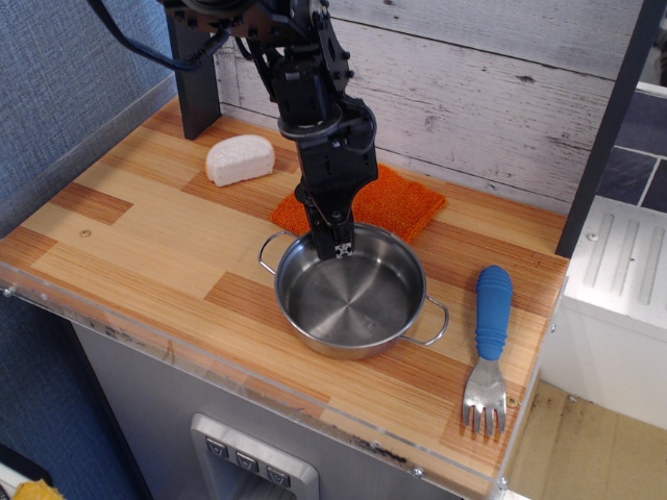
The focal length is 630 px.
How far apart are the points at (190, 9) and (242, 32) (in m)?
0.038
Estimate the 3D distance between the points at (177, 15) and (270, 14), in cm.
4.2
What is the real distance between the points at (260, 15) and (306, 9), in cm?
4.0
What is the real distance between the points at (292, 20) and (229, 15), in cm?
4.5
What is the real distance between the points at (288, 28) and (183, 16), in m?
0.050
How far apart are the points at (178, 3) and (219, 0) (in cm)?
3.5
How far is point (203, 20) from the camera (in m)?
0.298
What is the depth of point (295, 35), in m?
0.321
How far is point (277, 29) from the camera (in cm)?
31.1
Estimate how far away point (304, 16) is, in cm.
31.8
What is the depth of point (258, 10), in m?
0.283
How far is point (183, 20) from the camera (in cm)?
29.8
